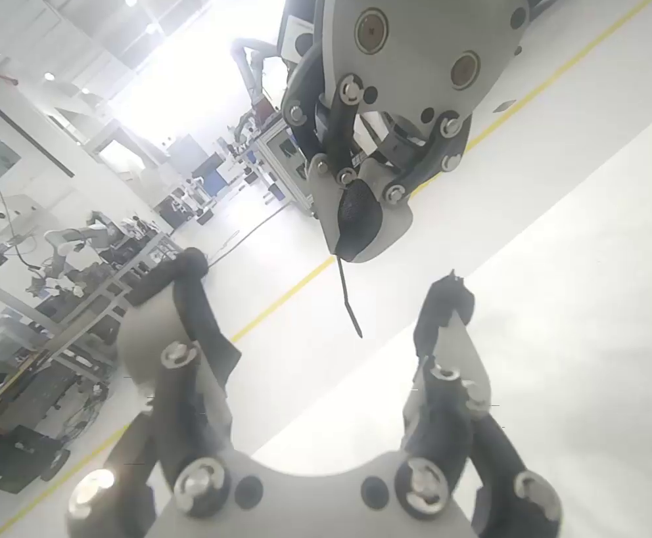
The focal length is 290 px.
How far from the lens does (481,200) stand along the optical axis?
5.478ft

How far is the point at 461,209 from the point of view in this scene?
1.739 m

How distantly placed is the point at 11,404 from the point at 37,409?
0.754 ft

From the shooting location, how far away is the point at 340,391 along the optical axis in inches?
15.15

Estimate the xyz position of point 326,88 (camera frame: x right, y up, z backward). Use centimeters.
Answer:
(0.0, 6.9, -11.7)

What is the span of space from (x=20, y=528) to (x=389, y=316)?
124.02 inches

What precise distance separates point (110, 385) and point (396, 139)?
13.880 feet

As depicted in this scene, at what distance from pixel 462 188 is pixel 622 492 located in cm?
192.3

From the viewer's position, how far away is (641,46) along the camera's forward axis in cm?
181.7

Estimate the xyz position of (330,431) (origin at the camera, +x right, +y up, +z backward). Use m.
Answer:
(0.005, -0.200, -0.349)

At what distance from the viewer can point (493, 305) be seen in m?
0.351

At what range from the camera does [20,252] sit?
11.305 ft

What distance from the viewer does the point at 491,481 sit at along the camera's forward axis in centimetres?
7.6

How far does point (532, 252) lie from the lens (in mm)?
374

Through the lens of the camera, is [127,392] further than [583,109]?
Yes

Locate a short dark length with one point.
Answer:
(346,291)
